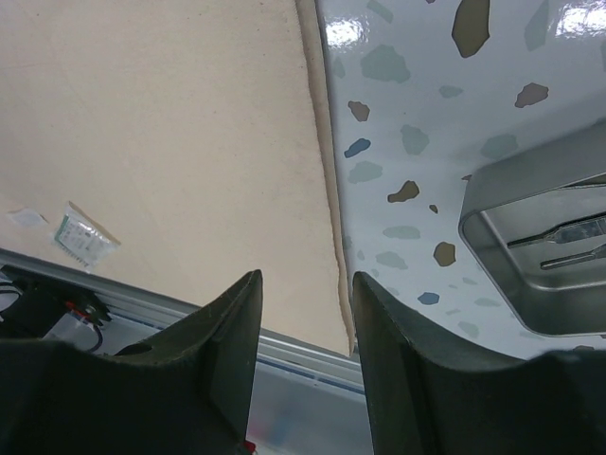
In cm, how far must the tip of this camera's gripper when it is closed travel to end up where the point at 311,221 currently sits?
7.7

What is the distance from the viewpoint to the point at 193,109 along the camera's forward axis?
0.640ft

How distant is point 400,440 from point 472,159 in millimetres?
126

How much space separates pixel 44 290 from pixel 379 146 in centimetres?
56.8

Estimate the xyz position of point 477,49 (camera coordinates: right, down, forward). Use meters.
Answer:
(0.059, -0.065, 0.131)

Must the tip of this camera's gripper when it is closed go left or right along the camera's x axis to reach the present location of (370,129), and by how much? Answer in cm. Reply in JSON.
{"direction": "right", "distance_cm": 2.9}

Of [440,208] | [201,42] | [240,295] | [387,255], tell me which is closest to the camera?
[240,295]

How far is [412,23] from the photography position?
133mm

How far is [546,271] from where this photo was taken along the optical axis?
0.19m

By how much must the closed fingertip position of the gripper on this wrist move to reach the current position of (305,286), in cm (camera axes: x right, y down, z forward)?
(-0.2, 2.2, 12.8)

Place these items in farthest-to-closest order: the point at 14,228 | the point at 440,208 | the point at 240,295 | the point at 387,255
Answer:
the point at 14,228 > the point at 387,255 > the point at 440,208 > the point at 240,295

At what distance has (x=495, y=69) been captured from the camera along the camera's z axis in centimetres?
13.3

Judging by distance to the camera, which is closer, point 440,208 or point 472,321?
point 440,208

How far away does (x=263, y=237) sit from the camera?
0.25 metres

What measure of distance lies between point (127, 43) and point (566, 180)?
0.653 feet

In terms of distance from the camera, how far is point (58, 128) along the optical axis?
25.5 cm

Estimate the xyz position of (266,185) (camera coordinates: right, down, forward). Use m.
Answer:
(-0.025, -0.028, 0.216)

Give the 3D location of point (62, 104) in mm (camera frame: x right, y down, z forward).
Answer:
(-159, -82, 235)

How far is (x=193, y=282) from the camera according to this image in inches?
13.79

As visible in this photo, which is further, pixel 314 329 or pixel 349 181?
pixel 314 329

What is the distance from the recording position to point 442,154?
0.542ft

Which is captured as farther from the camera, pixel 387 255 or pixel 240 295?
pixel 387 255

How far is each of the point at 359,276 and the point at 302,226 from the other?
97 millimetres

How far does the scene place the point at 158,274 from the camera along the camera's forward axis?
0.37m

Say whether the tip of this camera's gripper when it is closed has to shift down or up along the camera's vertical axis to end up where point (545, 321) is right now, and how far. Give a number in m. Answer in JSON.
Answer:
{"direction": "down", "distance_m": 0.026}

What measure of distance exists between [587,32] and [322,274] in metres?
0.19

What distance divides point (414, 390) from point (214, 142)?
178 mm
